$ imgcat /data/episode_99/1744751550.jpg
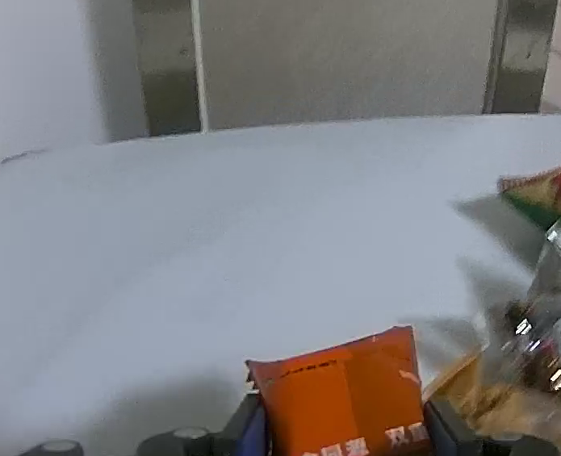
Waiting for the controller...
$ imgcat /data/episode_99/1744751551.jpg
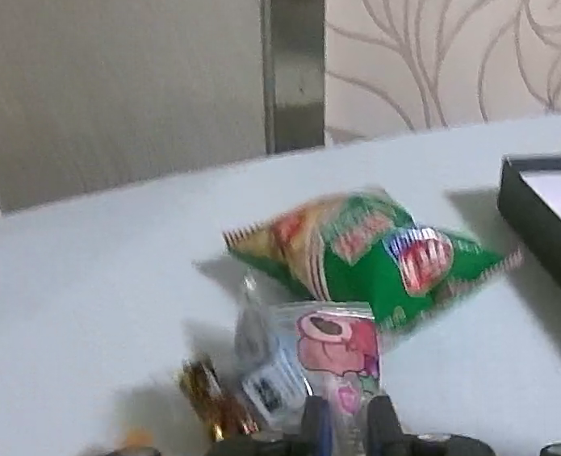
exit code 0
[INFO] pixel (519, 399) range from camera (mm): 266
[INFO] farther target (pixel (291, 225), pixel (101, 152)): pixel (101, 152)
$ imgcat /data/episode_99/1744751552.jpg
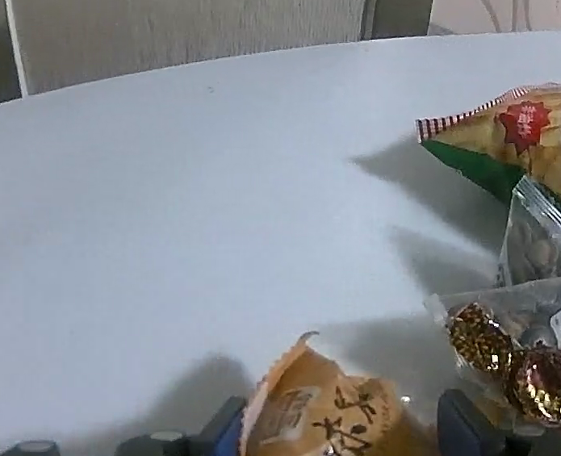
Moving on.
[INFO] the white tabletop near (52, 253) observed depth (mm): 227
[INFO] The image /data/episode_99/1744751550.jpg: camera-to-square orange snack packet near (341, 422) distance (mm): 121
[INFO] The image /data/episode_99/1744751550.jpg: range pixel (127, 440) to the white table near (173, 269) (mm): 110
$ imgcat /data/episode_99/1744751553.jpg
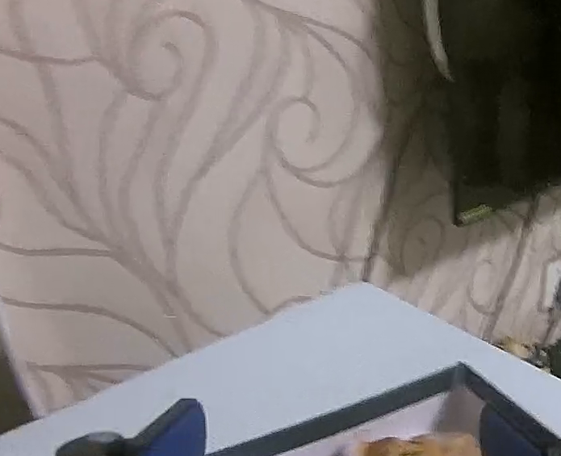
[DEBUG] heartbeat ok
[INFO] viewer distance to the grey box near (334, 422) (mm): 289
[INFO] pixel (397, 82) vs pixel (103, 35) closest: pixel (103, 35)
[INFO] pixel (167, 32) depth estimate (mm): 464
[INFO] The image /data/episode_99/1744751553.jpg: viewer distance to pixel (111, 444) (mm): 102
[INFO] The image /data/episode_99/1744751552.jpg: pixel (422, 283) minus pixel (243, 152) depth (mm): -61
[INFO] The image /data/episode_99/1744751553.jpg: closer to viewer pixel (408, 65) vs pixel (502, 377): pixel (502, 377)
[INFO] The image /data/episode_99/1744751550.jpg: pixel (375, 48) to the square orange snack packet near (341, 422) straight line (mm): 446
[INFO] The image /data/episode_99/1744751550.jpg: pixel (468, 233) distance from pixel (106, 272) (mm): 207
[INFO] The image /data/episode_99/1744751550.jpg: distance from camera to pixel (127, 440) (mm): 233
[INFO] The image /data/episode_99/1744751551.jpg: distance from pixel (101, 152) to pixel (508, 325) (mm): 384
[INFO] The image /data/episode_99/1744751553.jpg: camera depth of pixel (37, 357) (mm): 480
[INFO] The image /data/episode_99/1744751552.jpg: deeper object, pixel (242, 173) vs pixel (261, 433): pixel (242, 173)
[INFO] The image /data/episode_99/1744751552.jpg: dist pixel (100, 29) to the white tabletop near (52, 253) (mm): 233
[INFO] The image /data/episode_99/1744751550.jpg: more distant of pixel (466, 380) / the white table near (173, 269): white table near (173, 269)
